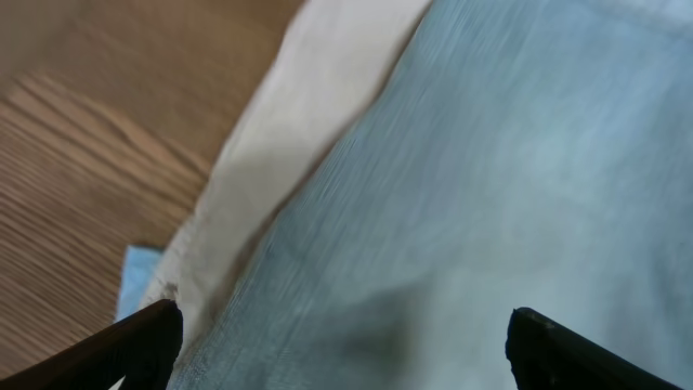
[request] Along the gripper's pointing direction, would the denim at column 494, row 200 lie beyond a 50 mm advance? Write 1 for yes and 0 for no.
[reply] 1
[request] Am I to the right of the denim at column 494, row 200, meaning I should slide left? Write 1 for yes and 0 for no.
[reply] 0
